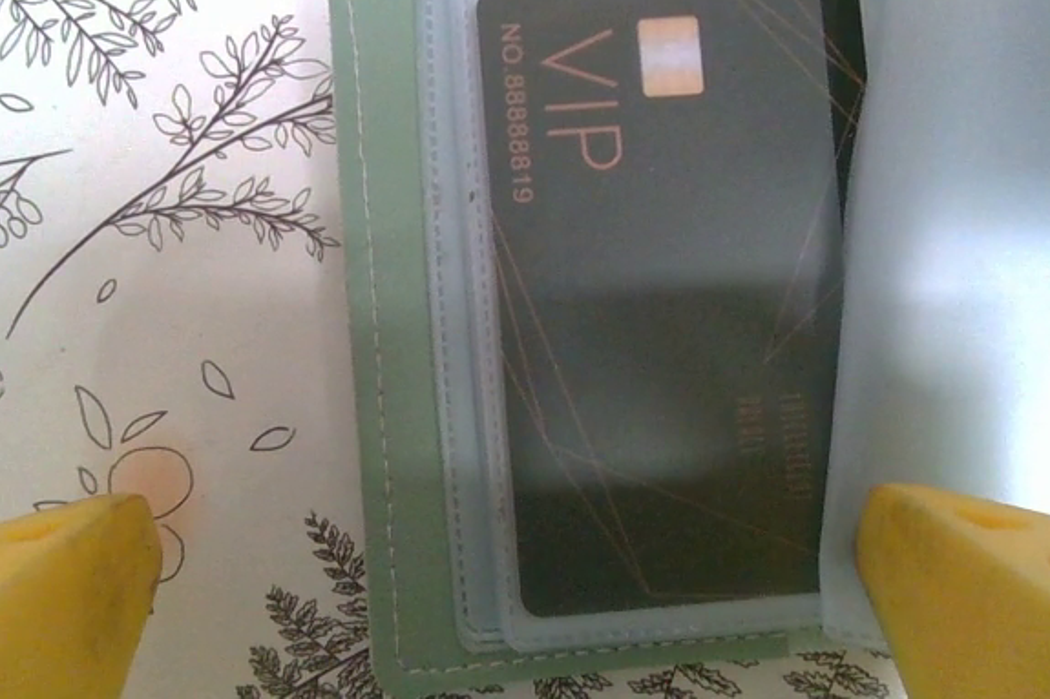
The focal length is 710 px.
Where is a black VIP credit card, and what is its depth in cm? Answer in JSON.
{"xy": [669, 115], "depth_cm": 9.8}
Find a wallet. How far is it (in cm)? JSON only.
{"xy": [665, 179], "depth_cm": 9.7}
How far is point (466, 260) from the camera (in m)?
0.098
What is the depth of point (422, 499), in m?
0.097
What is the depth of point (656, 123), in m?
0.098
